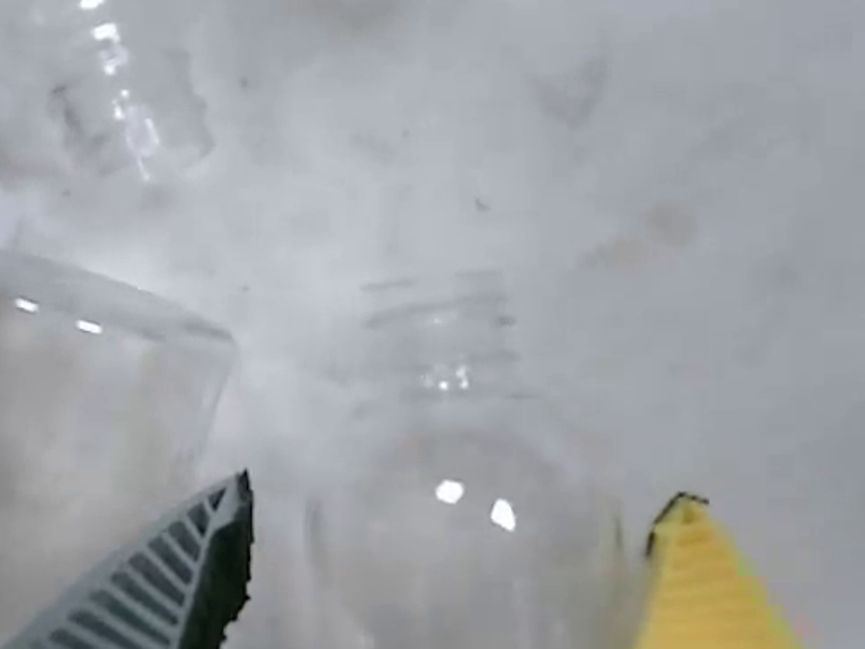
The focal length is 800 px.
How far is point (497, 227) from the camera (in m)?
0.13
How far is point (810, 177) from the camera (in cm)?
12.3
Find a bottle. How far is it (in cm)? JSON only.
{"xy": [465, 549], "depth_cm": 12.6}
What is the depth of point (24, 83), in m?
0.14
